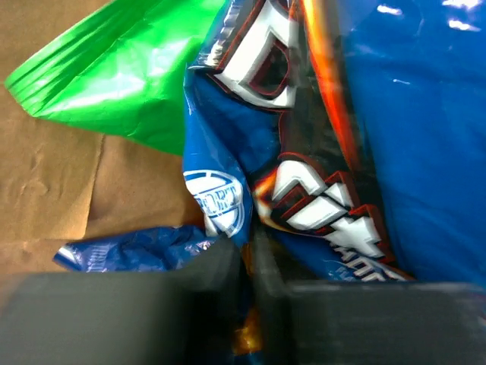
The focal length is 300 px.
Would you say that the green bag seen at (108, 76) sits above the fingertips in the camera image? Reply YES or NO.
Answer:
YES.
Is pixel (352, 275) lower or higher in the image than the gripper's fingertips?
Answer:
Lower.
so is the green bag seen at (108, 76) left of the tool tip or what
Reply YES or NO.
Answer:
YES.
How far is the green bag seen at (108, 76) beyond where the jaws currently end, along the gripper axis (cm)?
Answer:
Roughly 0.7 centimetres.
